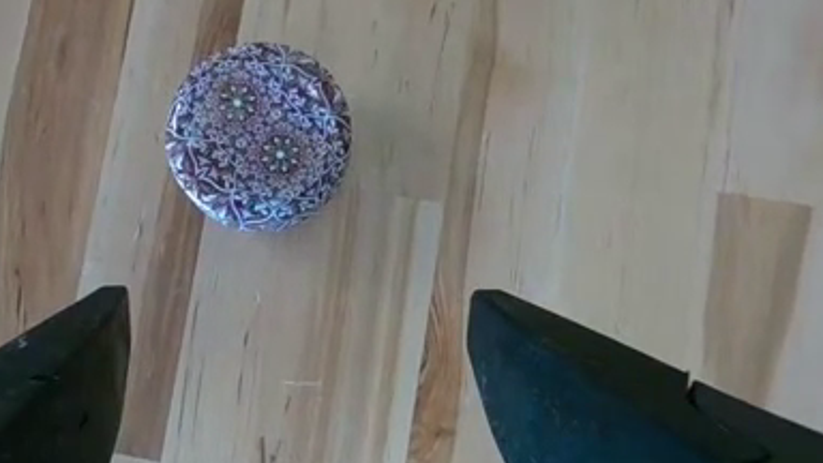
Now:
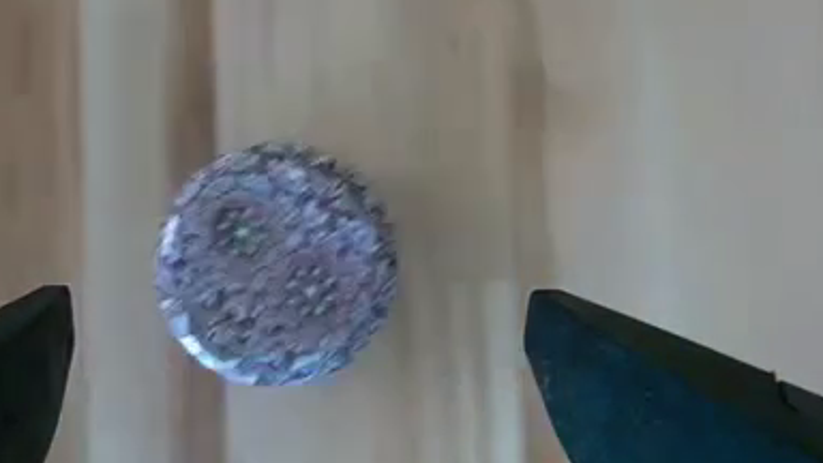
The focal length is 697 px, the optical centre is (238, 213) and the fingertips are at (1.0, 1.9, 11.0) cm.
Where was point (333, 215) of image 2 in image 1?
[308, 101]
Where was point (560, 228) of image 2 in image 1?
[489, 167]
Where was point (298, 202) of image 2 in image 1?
[284, 87]
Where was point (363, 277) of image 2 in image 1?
[321, 150]
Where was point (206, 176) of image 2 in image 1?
[220, 57]
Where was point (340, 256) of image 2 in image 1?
[307, 132]
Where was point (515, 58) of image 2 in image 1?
[478, 31]
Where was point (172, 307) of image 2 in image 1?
[174, 148]
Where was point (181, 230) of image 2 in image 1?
[193, 93]
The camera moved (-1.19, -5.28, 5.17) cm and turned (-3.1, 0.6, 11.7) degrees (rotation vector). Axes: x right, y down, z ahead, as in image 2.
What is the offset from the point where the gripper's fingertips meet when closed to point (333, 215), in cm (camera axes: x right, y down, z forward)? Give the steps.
Match in image 1: (308, 101)
Lens distortion: small
Without the rotation = (308, 101) rotated by (3.1, -0.6, -11.7) degrees = (273, 51)
Disparity in y = 51 - 215 = -164 px
Pixels from centre = 51 - 213 = -162 px
Depth = (focal length * move down - pixels from centre * move ahead) / disparity = (697 * (-5.28) - (-162) * 5.17) / (-164) = (-3680.16 - (-837.54)) / (-164) = -2842.62 / (-164) = 17.3 cm
Right of the camera = (x - centre x) * depth / focal length = (333 - 238) * 17.3 / 697 = 2.4 cm
Down from the camera = (y - centre y) * depth / focal length = (215 - 213) * 17.3 / 697 = 0.0 cm
From the fingertips = (right, down, depth) - fingertips = (2.4, 0.0, 17.3) - (1.0, 1.9, 11.0) = (1.4, -1.9, 6.3) cm
Between the fingers? no
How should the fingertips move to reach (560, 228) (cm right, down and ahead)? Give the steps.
Match in image 1: (489, 167)
Lens distortion: small
Without the rotation = (489, 167) rotated by (3.1, -0.6, -11.7) degrees = (464, 80)
Disparity in y = 80 - 228 = -148 px
Pixels from centre = 80 - 213 = -133 px
Depth = (focal length * move down - pixels from centre * move ahead) / disparity = (697 * (-5.28) - (-133) * 5.17) / (-148) = (-3680.16 - (-687.61)) / (-148) = -2992.55 / (-148) = 20.2 cm
Right of the camera = (x - centre x) * depth / focal length = (560 - 238) * 20.2 / 697 = 9.3 cm
Down from the camera = (y - centre y) * depth / focal length = (228 - 213) * 20.2 / 697 = 0.4 cm
From the fingertips = (right, down, depth) - fingertips = (9.3, 0.4, 20.2) - (1.0, 1.9, 11.0) = (8.3, -1.5, 9.2) cm
Between the fingers? no
